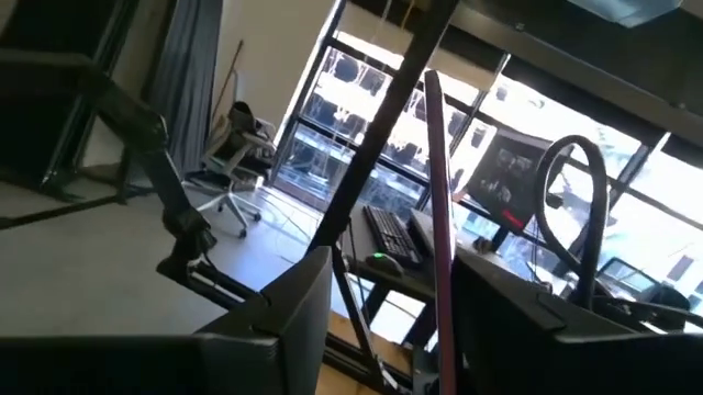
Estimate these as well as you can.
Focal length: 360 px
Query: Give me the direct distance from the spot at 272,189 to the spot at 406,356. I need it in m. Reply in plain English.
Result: Somewhere around 3.38m.
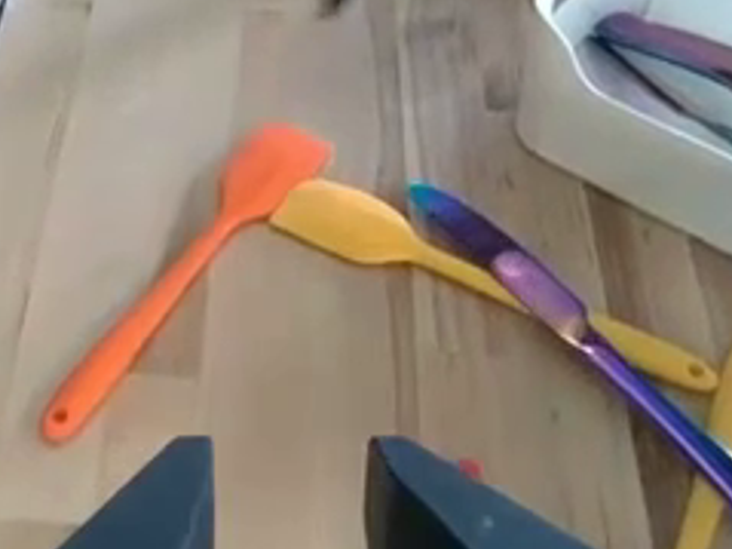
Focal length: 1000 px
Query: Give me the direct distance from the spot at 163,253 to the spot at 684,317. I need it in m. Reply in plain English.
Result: Somewhere around 0.24m.
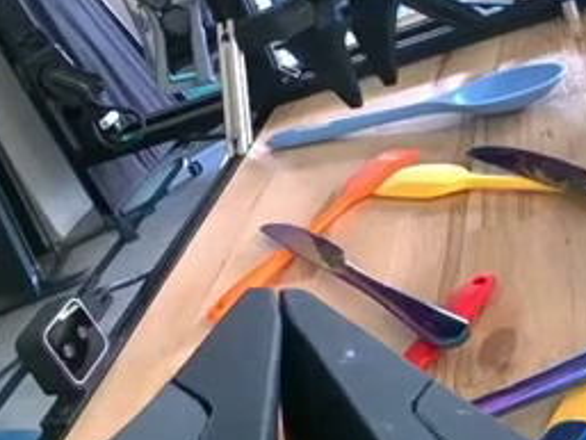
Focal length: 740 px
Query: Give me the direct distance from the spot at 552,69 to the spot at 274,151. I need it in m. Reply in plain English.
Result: Somewhere around 0.25m.
